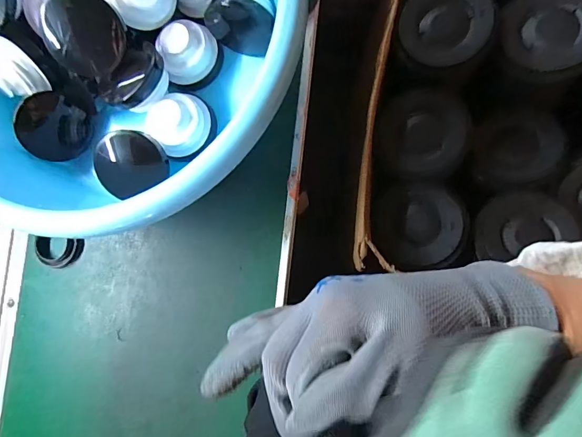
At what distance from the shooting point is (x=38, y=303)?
18.02 inches

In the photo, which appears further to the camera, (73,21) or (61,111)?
(61,111)

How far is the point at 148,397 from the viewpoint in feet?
1.399

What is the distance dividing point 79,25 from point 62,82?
6.7 centimetres

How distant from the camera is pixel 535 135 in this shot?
50.2 cm

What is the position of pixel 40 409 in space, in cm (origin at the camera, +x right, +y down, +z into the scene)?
(-30.6, 23.3, 45.2)

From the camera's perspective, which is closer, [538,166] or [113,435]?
[113,435]

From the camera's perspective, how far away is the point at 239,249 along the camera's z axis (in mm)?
428

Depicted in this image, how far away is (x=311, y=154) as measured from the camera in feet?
2.234

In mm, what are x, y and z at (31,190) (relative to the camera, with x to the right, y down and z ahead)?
(-284, -31, 405)

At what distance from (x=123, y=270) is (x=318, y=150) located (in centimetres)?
39.6

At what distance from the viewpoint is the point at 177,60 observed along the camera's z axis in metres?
0.402

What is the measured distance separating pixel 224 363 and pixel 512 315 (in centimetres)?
16.7

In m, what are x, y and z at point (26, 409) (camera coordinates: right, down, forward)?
(-0.324, 0.233, 0.453)

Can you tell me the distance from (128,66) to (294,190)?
0.231m

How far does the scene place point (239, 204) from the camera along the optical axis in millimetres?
435

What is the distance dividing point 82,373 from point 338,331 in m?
0.402

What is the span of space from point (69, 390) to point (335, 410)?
0.420 meters

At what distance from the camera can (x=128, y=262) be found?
442 millimetres

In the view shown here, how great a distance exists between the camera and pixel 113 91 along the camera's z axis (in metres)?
0.411

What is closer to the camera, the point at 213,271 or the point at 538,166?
the point at 213,271
